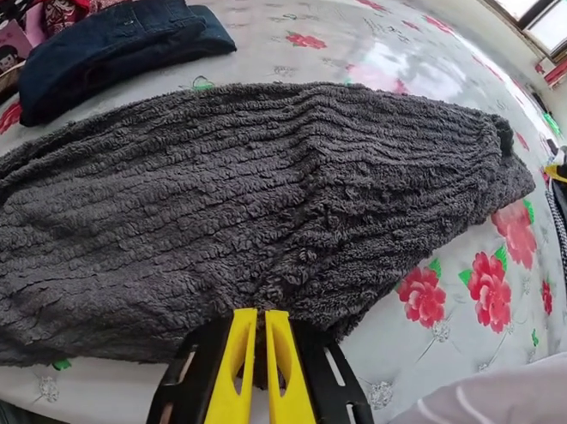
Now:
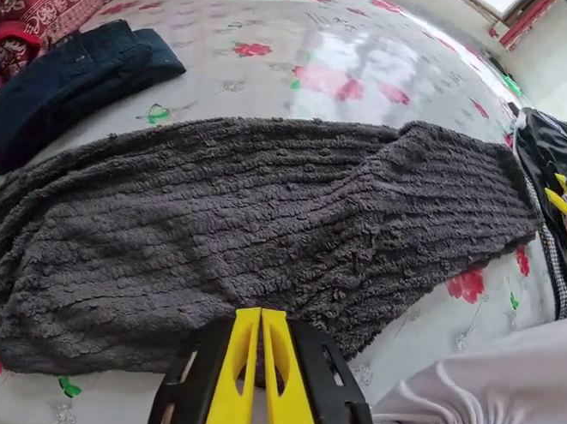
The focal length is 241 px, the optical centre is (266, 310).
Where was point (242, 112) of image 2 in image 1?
hidden
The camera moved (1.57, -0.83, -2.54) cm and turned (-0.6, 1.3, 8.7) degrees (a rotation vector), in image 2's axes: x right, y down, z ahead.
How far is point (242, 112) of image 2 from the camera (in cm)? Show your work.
Match in image 1: hidden, so can't triangulate
Depth by eye: about 25.7 cm
